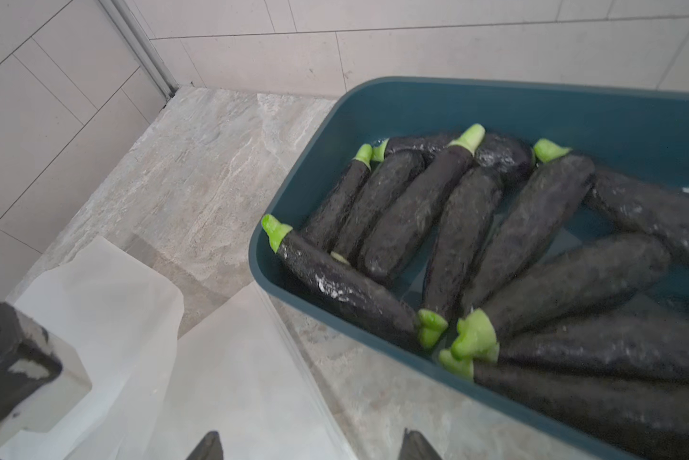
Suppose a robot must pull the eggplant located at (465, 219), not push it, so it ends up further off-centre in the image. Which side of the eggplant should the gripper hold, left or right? right
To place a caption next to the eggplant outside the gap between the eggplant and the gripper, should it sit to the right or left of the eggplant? right
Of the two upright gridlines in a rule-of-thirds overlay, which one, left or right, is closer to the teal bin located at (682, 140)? right
